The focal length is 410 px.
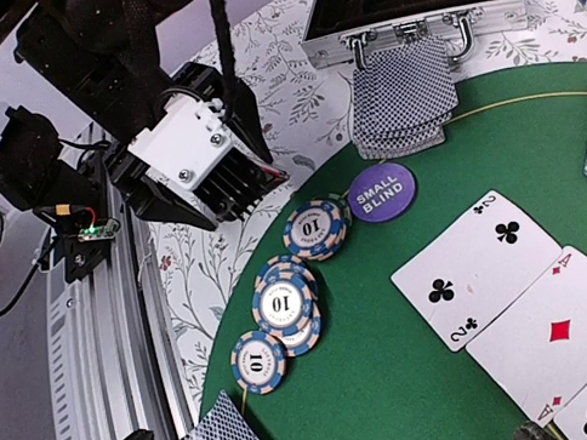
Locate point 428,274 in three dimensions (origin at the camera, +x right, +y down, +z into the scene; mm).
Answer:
(77, 31, 226)

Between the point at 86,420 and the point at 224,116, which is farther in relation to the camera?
the point at 86,420

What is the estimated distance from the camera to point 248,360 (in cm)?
24.7

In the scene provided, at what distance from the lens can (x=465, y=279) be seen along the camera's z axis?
21.3cm

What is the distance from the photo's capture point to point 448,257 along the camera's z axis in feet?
0.740

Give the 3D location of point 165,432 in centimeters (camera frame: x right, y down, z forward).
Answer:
(-9.5, 15.1, 26.2)

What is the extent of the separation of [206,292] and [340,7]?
1.056ft

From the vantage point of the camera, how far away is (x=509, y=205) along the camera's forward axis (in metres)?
0.221

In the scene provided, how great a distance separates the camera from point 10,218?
0.612 m

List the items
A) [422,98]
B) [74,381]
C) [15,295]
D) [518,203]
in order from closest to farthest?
[518,203], [422,98], [74,381], [15,295]

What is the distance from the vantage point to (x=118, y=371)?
12.26 inches

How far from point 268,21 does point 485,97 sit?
1.070 ft

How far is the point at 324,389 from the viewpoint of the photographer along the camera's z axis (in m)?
0.223

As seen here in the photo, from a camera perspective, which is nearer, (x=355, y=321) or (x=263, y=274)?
(x=355, y=321)

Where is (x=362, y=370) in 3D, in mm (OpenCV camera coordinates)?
(38, 84, 219)

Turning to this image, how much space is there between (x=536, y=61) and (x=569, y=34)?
0.160 ft

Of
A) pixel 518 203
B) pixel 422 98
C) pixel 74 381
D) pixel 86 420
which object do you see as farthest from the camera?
pixel 74 381

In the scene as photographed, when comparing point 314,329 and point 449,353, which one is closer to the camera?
point 449,353

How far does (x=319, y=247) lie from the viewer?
254 mm

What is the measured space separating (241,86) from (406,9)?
0.534ft

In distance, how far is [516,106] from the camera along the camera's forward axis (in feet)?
0.840

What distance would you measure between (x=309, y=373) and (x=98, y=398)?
7.98 inches

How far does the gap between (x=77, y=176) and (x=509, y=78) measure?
0.440 meters
